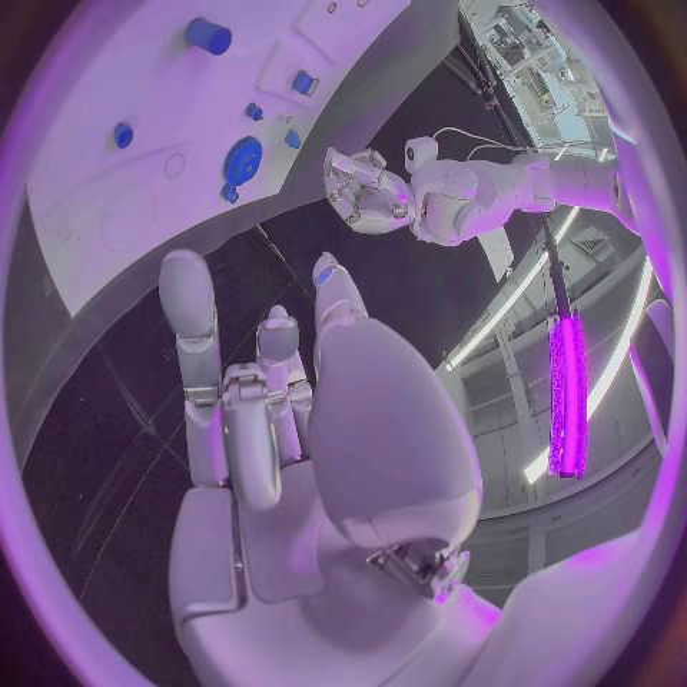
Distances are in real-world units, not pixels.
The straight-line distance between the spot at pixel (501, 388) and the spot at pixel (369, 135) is 3.155 metres.
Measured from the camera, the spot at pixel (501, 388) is 2.256 metres away.
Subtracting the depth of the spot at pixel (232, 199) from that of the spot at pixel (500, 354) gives 2.269 metres.
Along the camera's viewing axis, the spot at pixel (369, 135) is 0.499 metres out.
